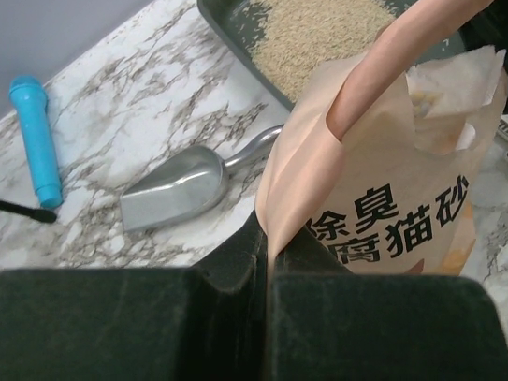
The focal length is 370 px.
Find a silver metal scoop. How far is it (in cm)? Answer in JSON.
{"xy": [189, 184], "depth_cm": 45.3}
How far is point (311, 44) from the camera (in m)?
0.485
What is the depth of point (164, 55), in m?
0.569
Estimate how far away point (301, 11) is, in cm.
52.2
